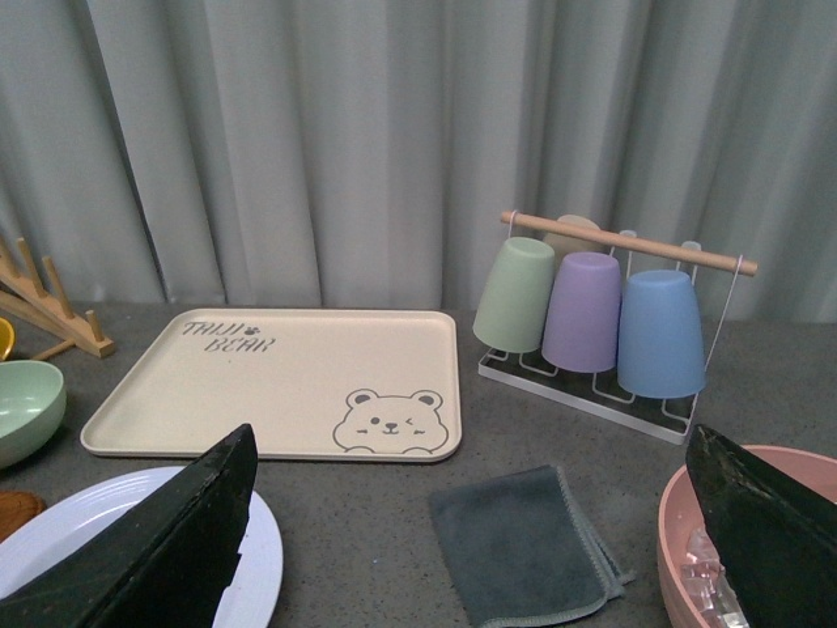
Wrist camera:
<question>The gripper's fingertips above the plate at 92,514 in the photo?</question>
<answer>Yes.</answer>
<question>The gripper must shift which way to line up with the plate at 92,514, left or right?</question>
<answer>Left.</answer>
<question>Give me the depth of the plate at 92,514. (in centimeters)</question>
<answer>~41.3 cm.</answer>
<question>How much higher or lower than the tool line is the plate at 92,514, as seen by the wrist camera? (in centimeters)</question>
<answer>Down by 27.2 cm.</answer>
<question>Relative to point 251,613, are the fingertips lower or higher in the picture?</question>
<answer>Higher.</answer>
